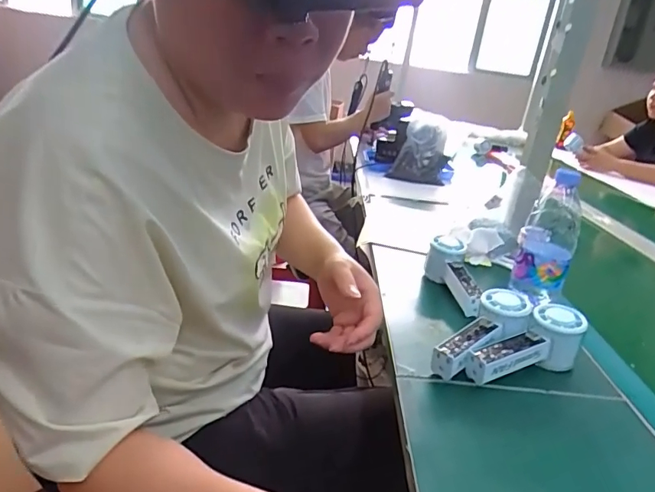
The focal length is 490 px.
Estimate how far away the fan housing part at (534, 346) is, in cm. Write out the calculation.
Endpoints: (471, 354), (584, 337)
True size ~ 13.0 cm
Size in pixels = sqrt((584 - 471)**2 + (354 - 337)**2) = 114 px
Depth = focal length * true size / size in pixels = 490 * 13.0 / 114 = 55.9 cm
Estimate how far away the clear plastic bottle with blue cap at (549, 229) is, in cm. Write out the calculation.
Endpoints: (574, 170), (530, 300)
True size ~ 19.7 cm
Size in pixels = sqrt((574 - 530)**2 + (300 - 170)**2) = 137 px
Depth = focal length * true size / size in pixels = 490 * 19.7 / 137 = 70.5 cm
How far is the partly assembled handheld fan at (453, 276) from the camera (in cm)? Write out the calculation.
Endpoints: (437, 236), (475, 316)
True size ~ 12.9 cm
Size in pixels = sqrt((475 - 437)**2 + (316 - 236)**2) = 89 px
Depth = focal length * true size / size in pixels = 490 * 12.9 / 89 = 71.0 cm
